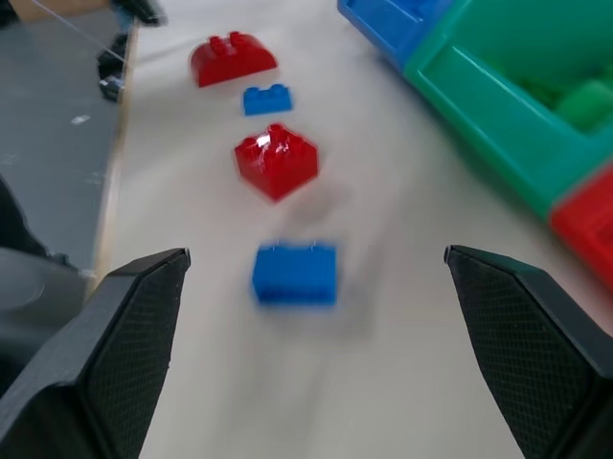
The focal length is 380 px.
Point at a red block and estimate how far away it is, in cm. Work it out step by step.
Pixel: (222, 59)
Endpoints: (191, 65), (263, 47)
Apparent size = sqrt((263 - 191)**2 + (65 - 47)**2) = 74 px
Physical size ~ 5.6 cm
Depth = focal length * physical size / apparent size = 380 * 5.6 / 74 = 28.8 cm
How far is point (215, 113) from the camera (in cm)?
26.4
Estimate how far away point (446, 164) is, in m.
0.20
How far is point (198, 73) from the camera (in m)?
0.28
